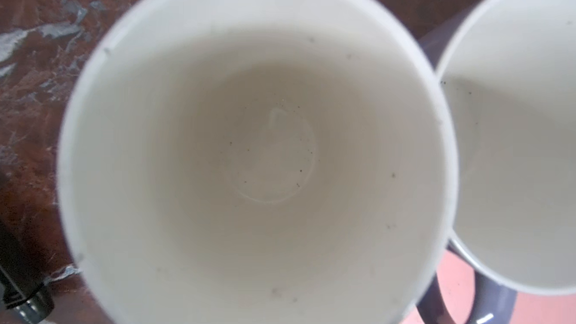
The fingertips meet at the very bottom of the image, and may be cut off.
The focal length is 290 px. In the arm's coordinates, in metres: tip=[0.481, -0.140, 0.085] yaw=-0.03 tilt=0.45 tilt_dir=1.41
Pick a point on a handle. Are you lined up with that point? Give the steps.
Handle: pixel (492, 310)
Spot straight below the gripper: (280, 245)
Offset right in the image: about 0.069 m
Offset up in the image: about 0.000 m
Image right, in the arm's axes = (cos(yaw), sin(yaw)) = (cos(-0.03), sin(-0.03)) = (1.000, -0.030)
Image up, in the arm's axes = (-sin(yaw), cos(yaw)) = (0.030, 1.000)
Move = offset right * image right + offset up * image up = 0.069 * (1.000, -0.030) + 0.000 * (0.030, 1.000) = (0.069, -0.002) m
Target = tip + move = (0.481, -0.140) + (0.069, -0.002) = (0.550, -0.142) m
Distance to move = sqrt(0.069^2 + (-0.002)^2) = 0.069 m
Lined up (within 0.02 m)? 0.069 >= 0.02, so no
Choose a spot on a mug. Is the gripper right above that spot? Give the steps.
Mug: pixel (566, 64)
Spot straight below the gripper: (280, 245)
Offset right in the image: about 0.099 m
Offset up in the image: about 0.080 m
Image right, in the arm's axes = (cos(yaw), sin(yaw)) = (cos(-0.03), sin(-0.03)) = (1.000, -0.030)
Image up, in the arm's axes = (-sin(yaw), cos(yaw)) = (0.030, 1.000)
Move = offset right * image right + offset up * image up = 0.099 * (1.000, -0.030) + 0.080 * (0.030, 1.000) = (0.101, 0.077) m
Target = tip + move = (0.481, -0.140) + (0.101, 0.077) = (0.582, -0.063) m
Distance to move = sqrt(0.101^2 + 0.077^2) = 0.127 m
Lined up (within 0.02 m)? 0.127 >= 0.02, so no
